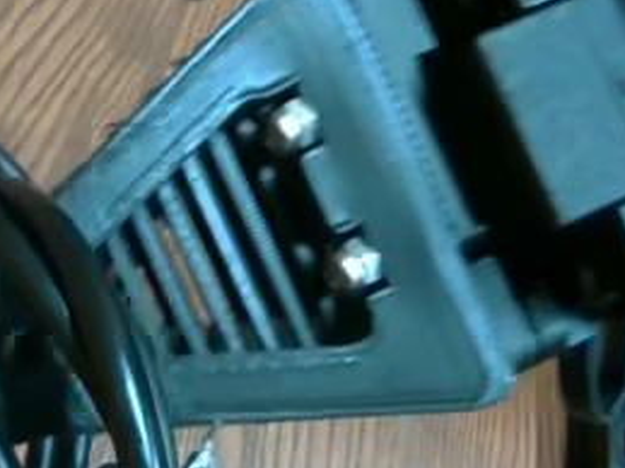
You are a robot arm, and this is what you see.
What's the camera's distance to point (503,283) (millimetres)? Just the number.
115

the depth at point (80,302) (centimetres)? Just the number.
8.8

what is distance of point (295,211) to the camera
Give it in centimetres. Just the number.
11.3

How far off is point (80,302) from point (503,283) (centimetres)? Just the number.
5.9

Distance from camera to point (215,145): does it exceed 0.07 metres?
yes

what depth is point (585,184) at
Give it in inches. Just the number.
4.1

